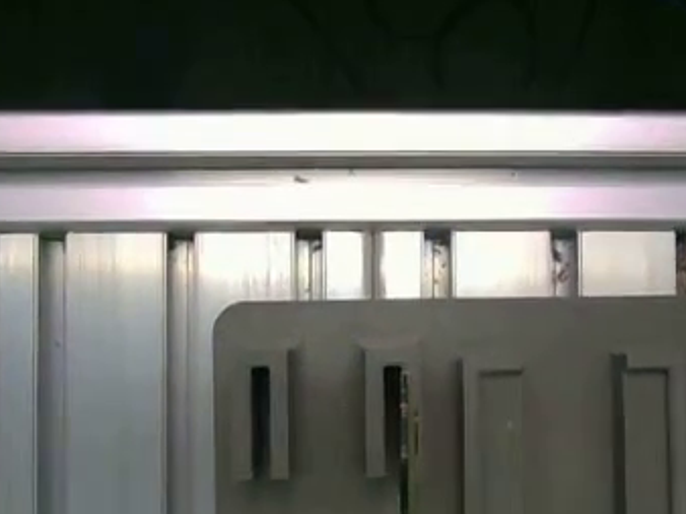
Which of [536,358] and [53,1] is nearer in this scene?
[536,358]

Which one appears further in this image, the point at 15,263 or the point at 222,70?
the point at 222,70

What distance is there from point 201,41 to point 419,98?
30.6cm

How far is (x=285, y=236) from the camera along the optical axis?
253 millimetres

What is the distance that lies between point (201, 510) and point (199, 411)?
0.100 feet

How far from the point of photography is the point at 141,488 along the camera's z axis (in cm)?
24.3

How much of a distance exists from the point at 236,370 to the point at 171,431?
4.2 cm

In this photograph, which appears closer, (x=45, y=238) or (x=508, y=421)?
(x=508, y=421)

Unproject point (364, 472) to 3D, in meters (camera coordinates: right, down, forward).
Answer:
(0.006, 0.064, 0.236)

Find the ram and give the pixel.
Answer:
(404, 490)

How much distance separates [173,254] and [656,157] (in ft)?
0.51

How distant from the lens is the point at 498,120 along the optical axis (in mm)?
256

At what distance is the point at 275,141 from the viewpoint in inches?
10.05

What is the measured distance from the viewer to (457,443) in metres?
0.23

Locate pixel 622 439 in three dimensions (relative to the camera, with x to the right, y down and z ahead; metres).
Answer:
(0.082, 0.054, 0.231)

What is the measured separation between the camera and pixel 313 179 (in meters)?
0.26

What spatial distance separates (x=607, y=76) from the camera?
112.4 cm

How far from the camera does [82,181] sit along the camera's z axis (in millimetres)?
255
